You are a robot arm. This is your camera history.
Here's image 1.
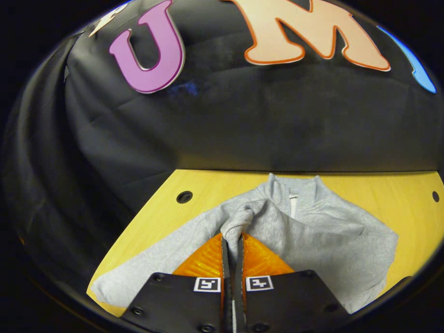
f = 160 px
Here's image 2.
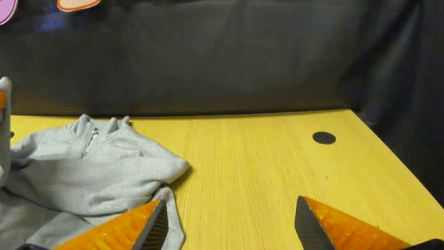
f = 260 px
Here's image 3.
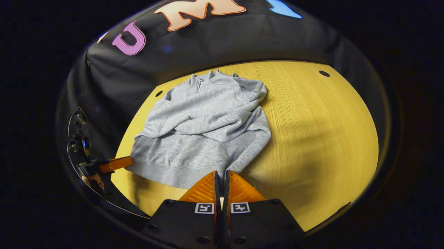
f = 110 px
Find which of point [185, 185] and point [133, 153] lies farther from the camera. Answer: point [133, 153]
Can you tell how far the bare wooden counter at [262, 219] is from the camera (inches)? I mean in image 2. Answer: 14.6
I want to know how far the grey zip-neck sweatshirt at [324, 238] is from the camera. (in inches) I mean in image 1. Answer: 7.8
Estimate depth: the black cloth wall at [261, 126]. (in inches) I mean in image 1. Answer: 14.1
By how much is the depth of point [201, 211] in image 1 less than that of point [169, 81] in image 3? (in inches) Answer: 7.3
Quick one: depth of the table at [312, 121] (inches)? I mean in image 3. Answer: 8.2
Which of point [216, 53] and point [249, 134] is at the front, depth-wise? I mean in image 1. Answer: point [216, 53]
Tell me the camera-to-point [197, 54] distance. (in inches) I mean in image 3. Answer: 15.5
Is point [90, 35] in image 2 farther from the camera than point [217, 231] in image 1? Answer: yes
